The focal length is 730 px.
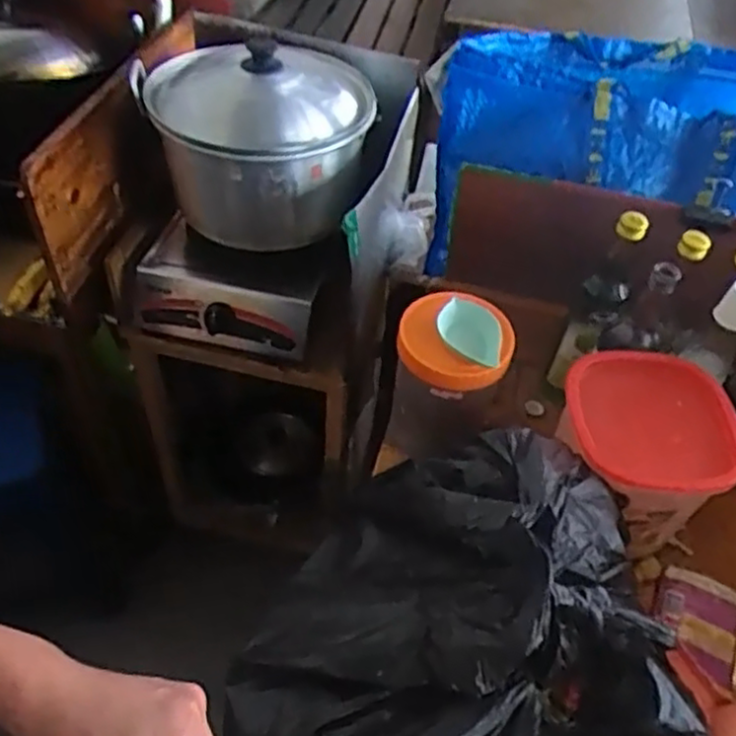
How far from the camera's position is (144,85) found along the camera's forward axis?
110.7cm

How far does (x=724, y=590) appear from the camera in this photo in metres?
0.794

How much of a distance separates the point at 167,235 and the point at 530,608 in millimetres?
1013

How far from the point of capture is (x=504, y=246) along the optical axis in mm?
1031

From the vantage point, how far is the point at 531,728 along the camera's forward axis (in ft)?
1.601

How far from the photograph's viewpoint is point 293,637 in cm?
58.1

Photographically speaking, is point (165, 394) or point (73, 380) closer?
point (73, 380)

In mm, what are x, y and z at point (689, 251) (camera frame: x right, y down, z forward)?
(330, -120, 748)

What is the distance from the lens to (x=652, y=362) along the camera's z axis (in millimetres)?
771

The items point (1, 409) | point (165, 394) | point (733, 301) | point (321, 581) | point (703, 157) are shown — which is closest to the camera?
point (321, 581)

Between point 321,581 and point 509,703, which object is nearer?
point 509,703

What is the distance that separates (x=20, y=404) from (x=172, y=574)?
1.697 feet

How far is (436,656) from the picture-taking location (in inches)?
19.30

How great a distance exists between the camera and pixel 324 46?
129.8cm

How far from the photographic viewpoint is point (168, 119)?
1113 mm

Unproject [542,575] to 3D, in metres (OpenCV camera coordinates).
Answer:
(0.114, 0.136, 0.475)

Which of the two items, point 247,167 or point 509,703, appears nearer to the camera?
point 509,703

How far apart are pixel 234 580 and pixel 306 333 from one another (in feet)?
2.354

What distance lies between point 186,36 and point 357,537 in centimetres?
96.8

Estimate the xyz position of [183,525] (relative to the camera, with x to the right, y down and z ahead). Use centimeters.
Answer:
(-40.3, 34.3, 158.3)

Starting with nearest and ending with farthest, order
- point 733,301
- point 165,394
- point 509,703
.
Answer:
point 509,703 < point 733,301 < point 165,394

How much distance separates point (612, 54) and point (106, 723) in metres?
0.965

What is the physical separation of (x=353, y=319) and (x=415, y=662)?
27.55 inches
